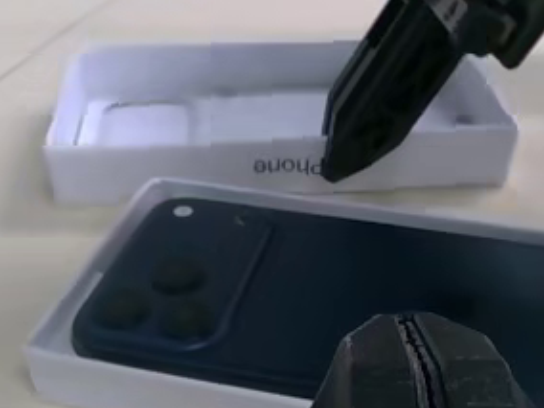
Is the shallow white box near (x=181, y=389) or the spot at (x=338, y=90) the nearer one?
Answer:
shallow white box near (x=181, y=389)
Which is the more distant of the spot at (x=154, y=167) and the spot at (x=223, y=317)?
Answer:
spot at (x=154, y=167)
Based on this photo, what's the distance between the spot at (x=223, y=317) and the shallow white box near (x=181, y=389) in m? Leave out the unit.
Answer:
0.025
